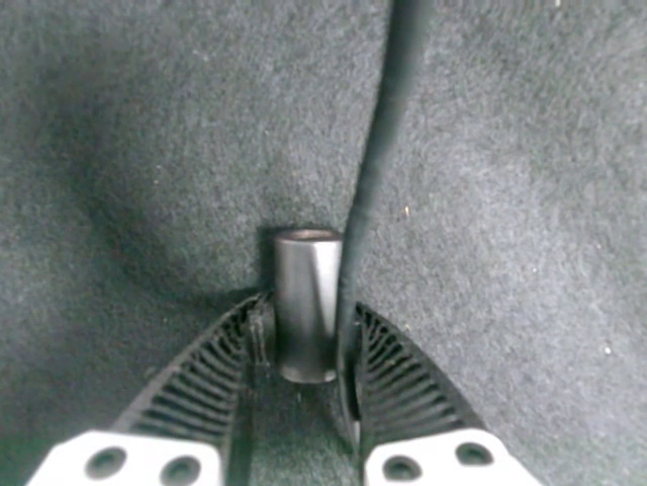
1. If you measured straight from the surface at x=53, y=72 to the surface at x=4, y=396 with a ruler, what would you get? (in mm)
roughly 104 mm
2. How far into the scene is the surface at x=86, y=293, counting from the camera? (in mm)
roughly 144 mm
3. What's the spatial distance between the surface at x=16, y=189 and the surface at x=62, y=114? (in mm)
roughly 27 mm
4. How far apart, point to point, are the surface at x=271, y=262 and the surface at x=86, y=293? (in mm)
roughly 59 mm
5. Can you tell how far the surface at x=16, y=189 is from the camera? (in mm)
roughly 139 mm
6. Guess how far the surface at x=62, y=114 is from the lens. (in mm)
roughly 135 mm
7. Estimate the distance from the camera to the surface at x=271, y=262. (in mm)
roughly 143 mm
